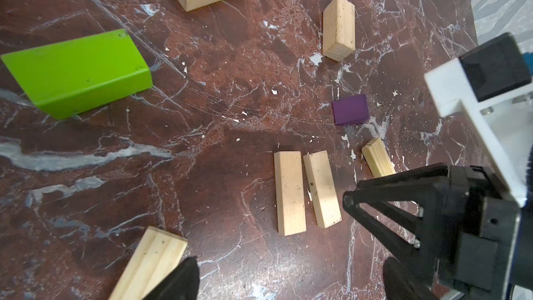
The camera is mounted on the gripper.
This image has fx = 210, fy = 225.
Direction check: does moving the purple block at pixel (350, 108) to the glossy lime-green brick at pixel (72, 76) mean going left or right in the image? Answer: Left
To reach where the glossy lime-green brick at pixel (72, 76) sits, must the purple block at pixel (350, 108) move closer to the camera or farther from the camera? Answer: Closer
